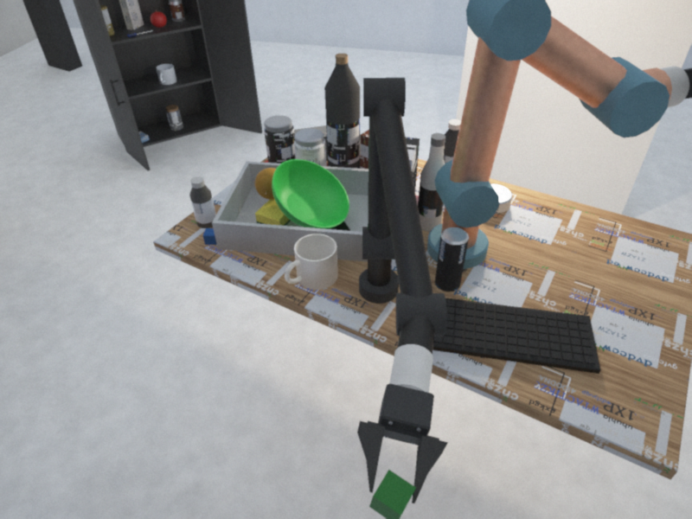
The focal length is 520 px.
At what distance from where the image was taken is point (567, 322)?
99.5cm

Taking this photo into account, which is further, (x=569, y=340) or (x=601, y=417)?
(x=569, y=340)

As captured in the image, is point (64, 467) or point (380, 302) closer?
point (380, 302)

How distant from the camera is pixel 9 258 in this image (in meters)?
2.222

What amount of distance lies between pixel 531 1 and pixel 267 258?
27.83 inches

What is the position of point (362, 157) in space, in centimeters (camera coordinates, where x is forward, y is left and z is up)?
(138.3, -4.2, 26.8)

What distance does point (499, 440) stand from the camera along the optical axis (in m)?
1.557

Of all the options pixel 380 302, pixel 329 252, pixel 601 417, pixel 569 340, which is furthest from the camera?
pixel 329 252

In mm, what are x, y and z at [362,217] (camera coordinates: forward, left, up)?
(1271, -41, 102)

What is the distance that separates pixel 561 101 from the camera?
2130 mm

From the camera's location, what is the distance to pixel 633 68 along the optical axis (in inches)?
34.72

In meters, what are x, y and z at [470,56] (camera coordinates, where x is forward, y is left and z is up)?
(2.216, -0.525, 0.858)

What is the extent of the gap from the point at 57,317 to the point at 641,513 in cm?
200.5

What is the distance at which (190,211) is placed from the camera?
2453mm

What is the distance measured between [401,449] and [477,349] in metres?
0.716

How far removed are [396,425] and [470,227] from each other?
0.548 metres

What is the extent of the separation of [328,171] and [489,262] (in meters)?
0.435

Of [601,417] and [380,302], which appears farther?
[380,302]

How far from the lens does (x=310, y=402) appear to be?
1666 millimetres

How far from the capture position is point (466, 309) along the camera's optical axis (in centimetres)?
102.0

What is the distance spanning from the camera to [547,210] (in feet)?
4.216

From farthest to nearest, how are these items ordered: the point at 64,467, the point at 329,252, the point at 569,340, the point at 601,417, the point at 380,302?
the point at 64,467 → the point at 329,252 → the point at 380,302 → the point at 569,340 → the point at 601,417

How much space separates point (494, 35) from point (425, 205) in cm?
44.1
